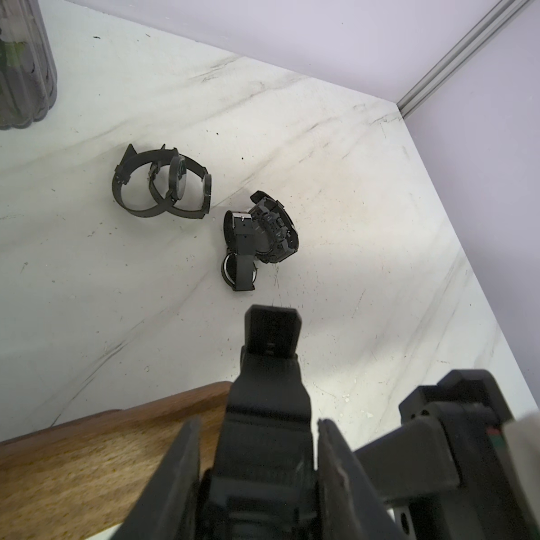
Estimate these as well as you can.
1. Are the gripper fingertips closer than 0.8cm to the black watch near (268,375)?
No.
